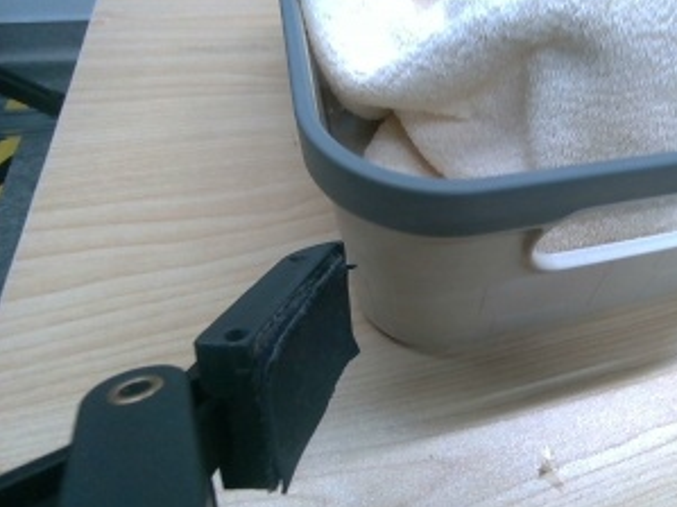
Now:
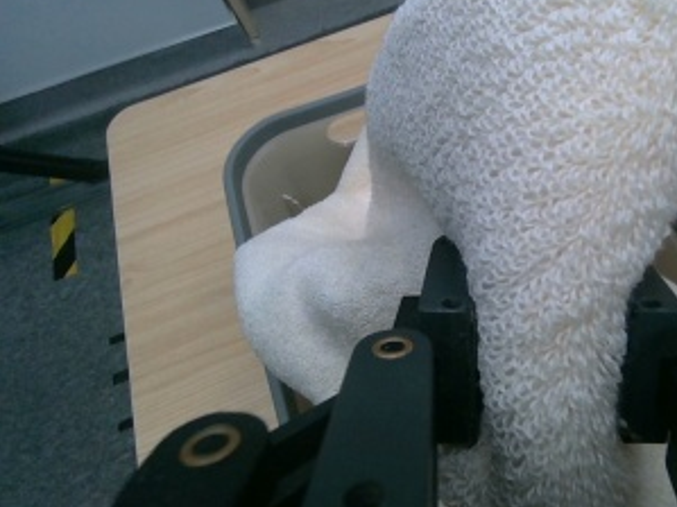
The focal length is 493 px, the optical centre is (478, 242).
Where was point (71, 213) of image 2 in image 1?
[17, 140]
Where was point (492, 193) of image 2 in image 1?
out of view
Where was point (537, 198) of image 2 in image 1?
out of view
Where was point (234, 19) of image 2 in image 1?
hidden
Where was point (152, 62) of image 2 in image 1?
hidden
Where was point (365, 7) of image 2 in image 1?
hidden
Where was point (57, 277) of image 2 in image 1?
out of view
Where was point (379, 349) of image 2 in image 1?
on the gripper
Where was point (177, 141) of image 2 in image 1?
out of view
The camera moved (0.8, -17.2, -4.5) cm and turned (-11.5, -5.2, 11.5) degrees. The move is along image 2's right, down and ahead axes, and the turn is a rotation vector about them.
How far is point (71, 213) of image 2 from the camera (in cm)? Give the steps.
Match in image 1: (17, 140)
Lens distortion: small
Without the rotation = (17, 140) rotated by (11.5, 5.2, -11.5) degrees = (58, 133)
Disparity in y = 133 - 213 = -80 px
Pixels from centre = 133 - 242 = -109 px
Depth = (focal length × move down - pixels from centre × move ahead) / disparity = (493 × (-17.2) - (-109) × (-4.5)) / (-80) = (-8479.6 - 490.5) / (-80) = -8970.1 / (-80) = 112.1 cm
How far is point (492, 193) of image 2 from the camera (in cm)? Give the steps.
Match in image 1: out of view, so can't triangulate
Depth by eye ≈ 8.2 cm
